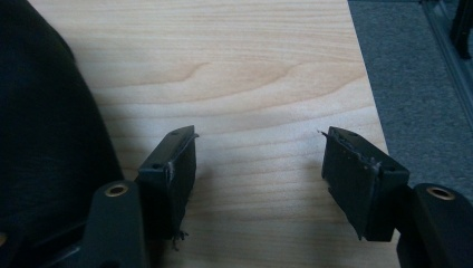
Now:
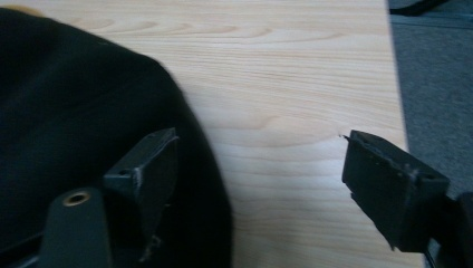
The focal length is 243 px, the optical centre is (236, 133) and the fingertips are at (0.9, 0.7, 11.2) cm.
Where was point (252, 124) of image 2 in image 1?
[175, 76]
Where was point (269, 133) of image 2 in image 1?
[198, 84]
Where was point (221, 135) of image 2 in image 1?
[133, 94]
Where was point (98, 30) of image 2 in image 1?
out of view
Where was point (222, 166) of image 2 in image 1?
[132, 132]
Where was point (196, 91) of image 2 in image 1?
[100, 45]
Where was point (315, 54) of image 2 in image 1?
out of view
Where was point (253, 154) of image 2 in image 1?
[177, 112]
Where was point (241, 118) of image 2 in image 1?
[160, 71]
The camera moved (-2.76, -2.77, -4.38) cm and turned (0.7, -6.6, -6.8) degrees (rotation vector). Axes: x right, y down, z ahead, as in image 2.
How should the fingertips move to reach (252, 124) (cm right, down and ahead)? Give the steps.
Match in image 1: (175, 76)
Lens distortion: small
Corrected for the turn = (175, 76) rotated by (-0.7, 6.6, 6.8) degrees = (211, 75)
Parallax in y = 75 - 124 = -49 px
Pixels from centre = 75 - 133 = -58 px
Depth = (focal length * move down - pixels from centre * move ahead) / parallax = (243 * (-2.77) - (-58) * (-4.38)) / (-49) = (-673.11 - 254.04) / (-49) = -927.15 / (-49) = 18.9 cm
Right of the camera = (x - centre x) * depth / focal length = (252 - 236) * 18.9 / 243 = 1.2 cm
Down from the camera = (y - centre y) * depth / focal length = (124 - 133) * 18.9 / 243 = -0.7 cm
From the fingertips = (right, down, depth) - fingertips = (1.2, -0.7, 18.9) - (0.9, 0.7, 11.2) = (0.3, -1.4, 7.7) cm
Between the fingers? no
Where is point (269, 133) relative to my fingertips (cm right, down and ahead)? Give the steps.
Match in image 1: (198, 84)
Lens distortion: small
Corrected for the turn = (198, 84) rotated by (-0.7, 6.6, 6.8) degrees = (232, 85)
Parallax in y = 85 - 133 = -48 px
Pixels from centre = 85 - 133 = -48 px
Depth = (focal length * move down - pixels from centre * move ahead) / parallax = (243 * (-2.77) - (-48) * (-4.38)) / (-48) = (-673.11 - 210.24) / (-48) = -883.35 / (-48) = 18.4 cm
Right of the camera = (x - centre x) * depth / focal length = (269 - 236) * 18.4 / 243 = 2.5 cm
Down from the camera = (y - centre y) * depth / focal length = (133 - 133) * 18.4 / 243 = 0.0 cm
From the fingertips = (right, down, depth) - fingertips = (2.5, 0.0, 18.4) - (0.9, 0.7, 11.2) = (1.6, -0.7, 7.2) cm
Between the fingers? no
